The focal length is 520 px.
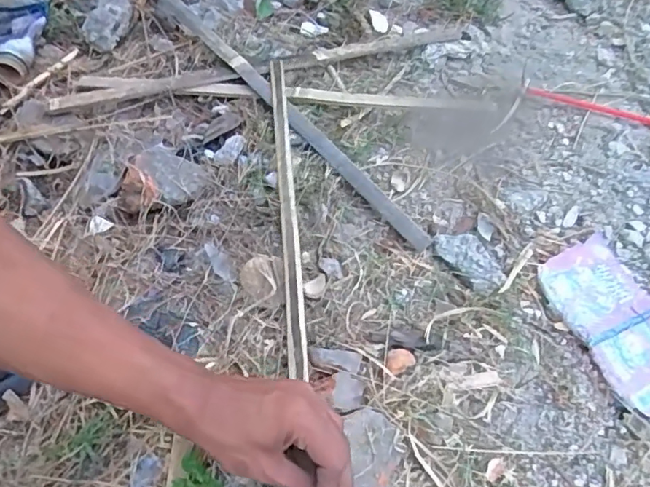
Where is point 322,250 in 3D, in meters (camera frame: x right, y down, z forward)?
(-0.003, 0.007, 0.521)

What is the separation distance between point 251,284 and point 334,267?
0.272 feet

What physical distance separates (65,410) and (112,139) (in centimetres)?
30.2

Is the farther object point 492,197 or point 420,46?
point 420,46

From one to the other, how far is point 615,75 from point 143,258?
61.3 centimetres

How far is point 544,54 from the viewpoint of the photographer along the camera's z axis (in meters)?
0.69

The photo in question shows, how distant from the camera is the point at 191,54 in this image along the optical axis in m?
0.67

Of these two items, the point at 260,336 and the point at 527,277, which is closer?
the point at 260,336

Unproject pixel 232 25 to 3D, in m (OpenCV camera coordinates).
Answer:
(-0.126, -0.296, 0.695)

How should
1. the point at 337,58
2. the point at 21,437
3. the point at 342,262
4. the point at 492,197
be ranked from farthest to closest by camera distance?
the point at 337,58, the point at 492,197, the point at 342,262, the point at 21,437

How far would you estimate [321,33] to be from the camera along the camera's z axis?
0.69 m

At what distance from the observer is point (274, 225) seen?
53.9 cm

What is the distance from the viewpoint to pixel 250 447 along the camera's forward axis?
1.150 feet

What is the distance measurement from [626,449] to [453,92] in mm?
424

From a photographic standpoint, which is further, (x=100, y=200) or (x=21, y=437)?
(x=100, y=200)

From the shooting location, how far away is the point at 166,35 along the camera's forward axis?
2.309ft

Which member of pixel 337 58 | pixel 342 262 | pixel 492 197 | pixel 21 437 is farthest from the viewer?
pixel 337 58

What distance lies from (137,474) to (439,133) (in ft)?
1.53

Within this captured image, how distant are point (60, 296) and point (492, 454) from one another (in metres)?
0.35

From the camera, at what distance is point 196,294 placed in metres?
0.50

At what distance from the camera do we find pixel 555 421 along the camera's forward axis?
468 millimetres

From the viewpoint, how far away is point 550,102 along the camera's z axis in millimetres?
644

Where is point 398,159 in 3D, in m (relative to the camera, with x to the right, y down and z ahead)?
(0.083, -0.095, 0.591)
